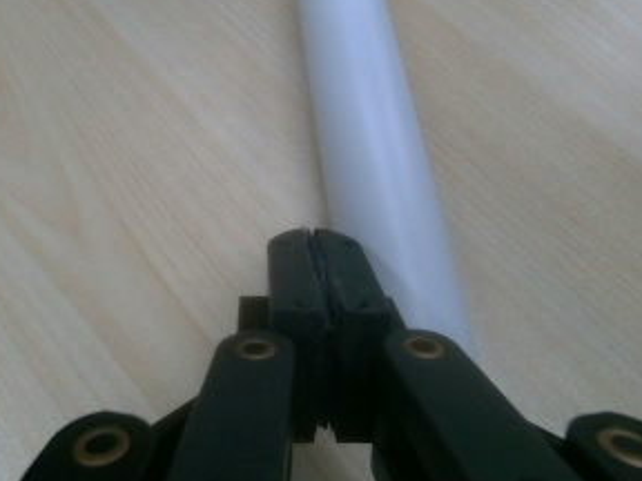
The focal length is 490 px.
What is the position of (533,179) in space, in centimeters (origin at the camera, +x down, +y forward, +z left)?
(-1.7, 14.2, -5.9)

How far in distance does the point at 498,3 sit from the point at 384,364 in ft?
0.467

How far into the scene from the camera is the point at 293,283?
8.4cm

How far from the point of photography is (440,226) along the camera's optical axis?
0.128m

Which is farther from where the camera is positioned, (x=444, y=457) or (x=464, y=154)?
(x=464, y=154)

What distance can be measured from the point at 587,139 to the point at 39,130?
0.161 meters

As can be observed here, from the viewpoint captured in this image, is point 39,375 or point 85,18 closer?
point 39,375

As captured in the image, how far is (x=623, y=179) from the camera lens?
0.144m

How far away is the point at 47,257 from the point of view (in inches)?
4.87

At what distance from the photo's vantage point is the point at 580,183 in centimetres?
14.3

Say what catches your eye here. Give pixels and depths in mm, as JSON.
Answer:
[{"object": "white handle", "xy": [373, 159], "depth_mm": 126}]

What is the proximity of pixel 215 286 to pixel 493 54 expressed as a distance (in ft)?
0.367

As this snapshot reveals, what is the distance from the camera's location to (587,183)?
0.469 feet

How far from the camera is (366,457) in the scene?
109mm

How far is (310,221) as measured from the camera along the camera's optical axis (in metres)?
0.133

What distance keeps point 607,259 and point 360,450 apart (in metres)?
0.082

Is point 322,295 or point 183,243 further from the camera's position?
point 183,243

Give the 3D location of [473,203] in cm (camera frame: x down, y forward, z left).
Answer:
(-1.0, 13.8, -4.1)
